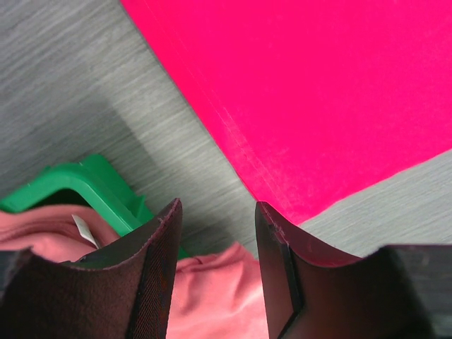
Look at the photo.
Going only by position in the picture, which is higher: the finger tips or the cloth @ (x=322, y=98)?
the cloth @ (x=322, y=98)
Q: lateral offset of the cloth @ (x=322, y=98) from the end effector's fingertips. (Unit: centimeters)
right: 8.0 cm
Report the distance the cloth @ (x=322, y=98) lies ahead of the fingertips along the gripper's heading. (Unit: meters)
0.102 m
